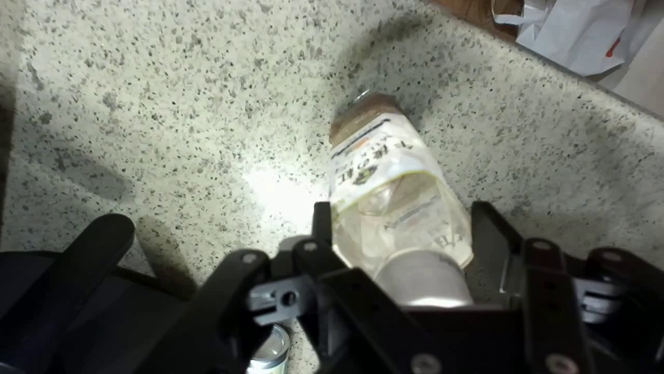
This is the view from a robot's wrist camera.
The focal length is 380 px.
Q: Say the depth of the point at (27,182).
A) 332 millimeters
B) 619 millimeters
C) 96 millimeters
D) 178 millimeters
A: A)
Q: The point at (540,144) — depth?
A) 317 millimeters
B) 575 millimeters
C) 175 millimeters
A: A)
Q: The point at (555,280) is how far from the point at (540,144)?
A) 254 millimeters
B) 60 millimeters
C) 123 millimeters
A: A)
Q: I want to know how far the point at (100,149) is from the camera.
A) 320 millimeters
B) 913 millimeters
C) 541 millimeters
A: A)
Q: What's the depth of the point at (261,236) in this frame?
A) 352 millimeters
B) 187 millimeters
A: A)
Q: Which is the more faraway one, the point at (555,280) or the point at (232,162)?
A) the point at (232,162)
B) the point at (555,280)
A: A)
